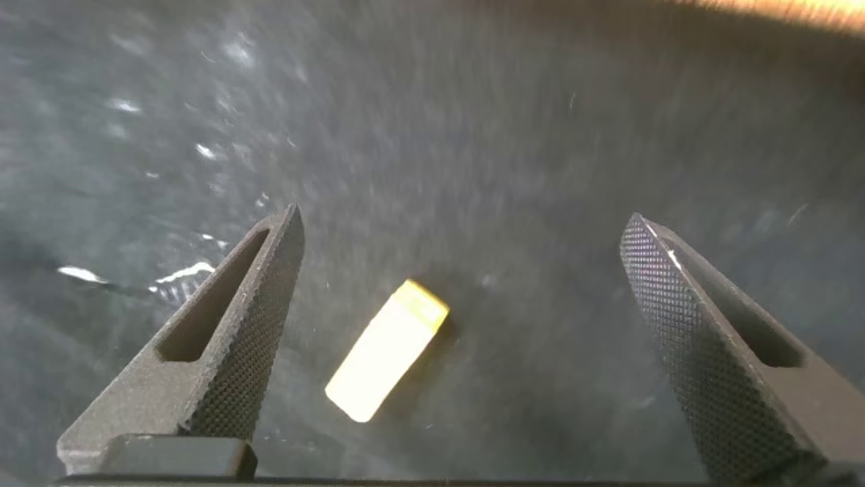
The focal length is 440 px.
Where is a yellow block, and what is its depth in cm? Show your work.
Position in the image: (400, 330)
Endpoints: (341, 408), (429, 293)
Apparent span = √((429 - 341)² + (408 - 293)²) = 145 px
Actual span ≈ 7.3 cm
Depth = focal length × actual span / apparent span = 440 × 7.3 / 145 = 22.2 cm
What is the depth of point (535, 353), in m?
0.223
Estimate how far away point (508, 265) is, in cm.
21.8
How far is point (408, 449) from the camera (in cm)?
25.3
